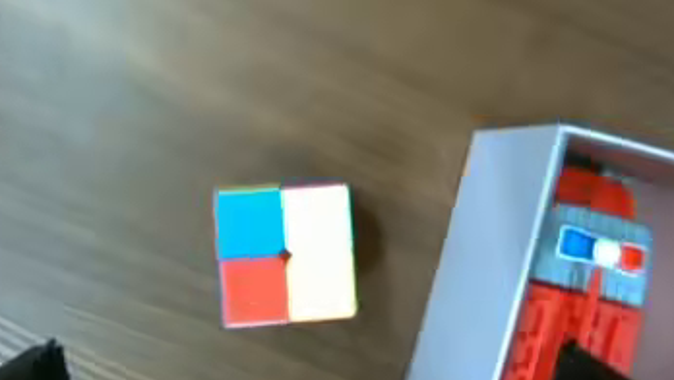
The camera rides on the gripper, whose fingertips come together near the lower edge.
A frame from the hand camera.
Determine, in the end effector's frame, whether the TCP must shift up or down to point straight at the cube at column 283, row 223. Go down.
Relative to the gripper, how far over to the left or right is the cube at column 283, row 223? It's 1.1 cm to the left.
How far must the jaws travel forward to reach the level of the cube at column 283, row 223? Approximately 13.8 cm.
